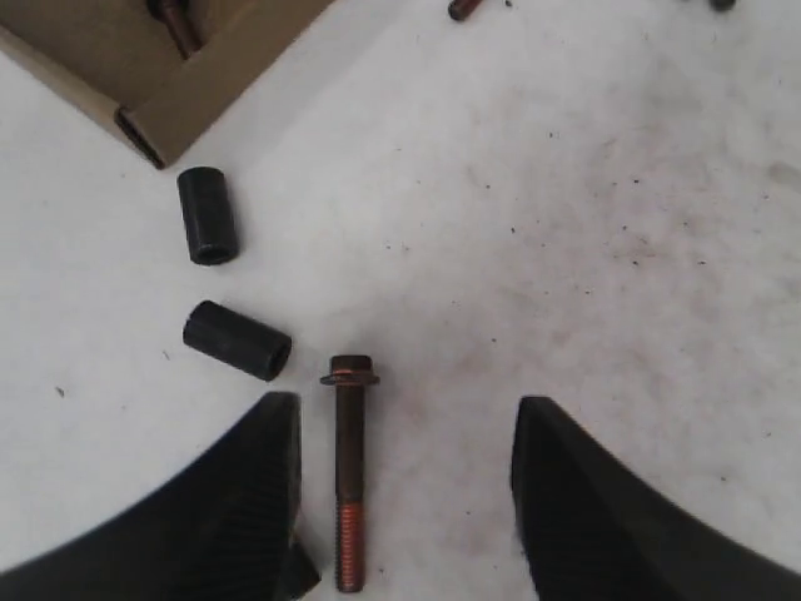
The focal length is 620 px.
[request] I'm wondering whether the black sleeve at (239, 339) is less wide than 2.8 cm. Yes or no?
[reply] yes
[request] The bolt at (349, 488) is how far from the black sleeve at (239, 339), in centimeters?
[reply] approximately 6.2 cm
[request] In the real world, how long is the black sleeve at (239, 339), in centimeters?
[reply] approximately 3.7 cm
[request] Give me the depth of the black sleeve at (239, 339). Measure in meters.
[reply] approximately 0.212 m
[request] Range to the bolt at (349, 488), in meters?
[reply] approximately 0.200 m
